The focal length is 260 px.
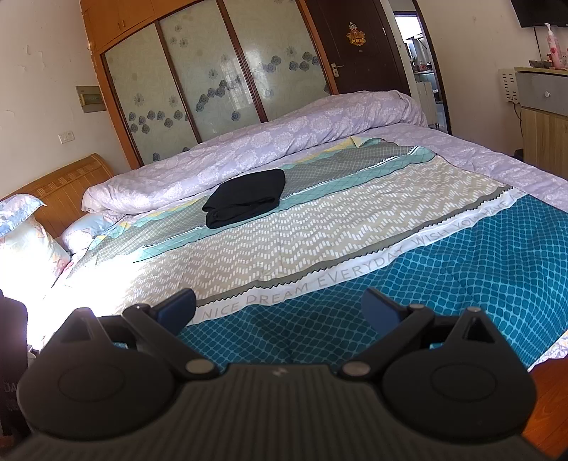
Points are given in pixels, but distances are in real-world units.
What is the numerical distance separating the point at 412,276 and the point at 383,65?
2664 millimetres

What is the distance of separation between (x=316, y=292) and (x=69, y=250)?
4.065 ft

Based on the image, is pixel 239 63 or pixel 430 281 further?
pixel 239 63

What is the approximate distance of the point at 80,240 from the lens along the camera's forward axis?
1000 millimetres

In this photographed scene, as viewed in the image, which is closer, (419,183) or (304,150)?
(419,183)

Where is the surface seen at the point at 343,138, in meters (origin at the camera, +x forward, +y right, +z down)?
(1.125, 0.293, -0.412)

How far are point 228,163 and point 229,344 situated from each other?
1000 millimetres

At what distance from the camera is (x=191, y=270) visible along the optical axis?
535mm

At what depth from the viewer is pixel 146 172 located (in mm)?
1592

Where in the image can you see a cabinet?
(543, 117)

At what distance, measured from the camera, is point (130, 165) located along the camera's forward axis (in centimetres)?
229.4

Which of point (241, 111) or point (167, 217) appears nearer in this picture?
point (167, 217)

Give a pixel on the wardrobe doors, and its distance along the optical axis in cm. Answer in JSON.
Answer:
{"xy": [212, 82], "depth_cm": 207.1}

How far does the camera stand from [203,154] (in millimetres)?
1423

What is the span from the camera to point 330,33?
1.918 metres

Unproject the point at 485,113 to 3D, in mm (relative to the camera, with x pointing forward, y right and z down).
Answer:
(1259, 1411, -790)

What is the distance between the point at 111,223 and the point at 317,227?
3.827ft

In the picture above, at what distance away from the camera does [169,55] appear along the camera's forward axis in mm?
1891

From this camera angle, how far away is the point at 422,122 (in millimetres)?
1057
